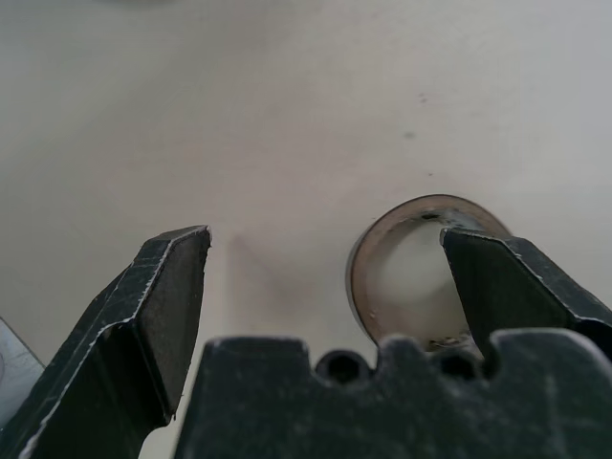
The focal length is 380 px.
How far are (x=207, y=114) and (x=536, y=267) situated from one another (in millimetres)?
98

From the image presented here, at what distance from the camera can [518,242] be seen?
7.7 cm

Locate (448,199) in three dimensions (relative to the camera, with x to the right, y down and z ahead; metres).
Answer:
(0.042, -0.008, 0.108)

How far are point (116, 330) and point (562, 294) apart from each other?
74mm

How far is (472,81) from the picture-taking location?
0.120 m

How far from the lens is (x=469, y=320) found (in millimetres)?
91

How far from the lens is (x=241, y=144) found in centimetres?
11.6

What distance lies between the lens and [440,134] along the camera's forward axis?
0.116 meters

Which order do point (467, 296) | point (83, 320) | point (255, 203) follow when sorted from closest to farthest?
point (83, 320) < point (467, 296) < point (255, 203)

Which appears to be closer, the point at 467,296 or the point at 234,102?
the point at 467,296

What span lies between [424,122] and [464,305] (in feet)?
0.188

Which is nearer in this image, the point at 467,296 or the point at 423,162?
the point at 467,296

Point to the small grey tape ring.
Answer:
(401, 276)

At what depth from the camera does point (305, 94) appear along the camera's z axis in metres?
0.119

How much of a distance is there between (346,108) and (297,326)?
0.068 m

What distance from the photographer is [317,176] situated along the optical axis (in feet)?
0.373

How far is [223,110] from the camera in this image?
11.8cm

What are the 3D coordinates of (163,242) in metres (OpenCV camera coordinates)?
(-0.028, 0.003, 0.076)
